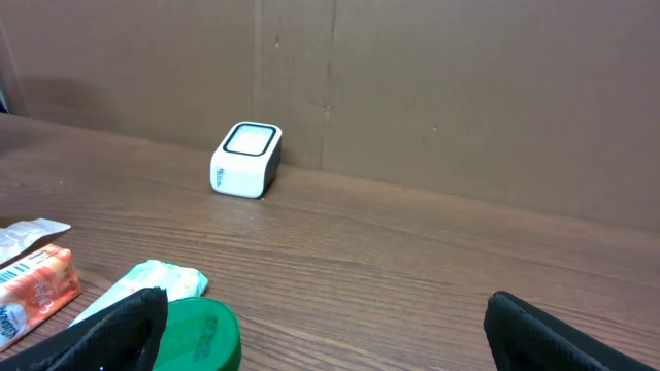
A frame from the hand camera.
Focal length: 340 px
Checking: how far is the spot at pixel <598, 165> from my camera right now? 52.1 cm
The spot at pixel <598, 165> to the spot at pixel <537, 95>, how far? 15.1 cm
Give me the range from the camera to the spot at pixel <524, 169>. 55.3 cm
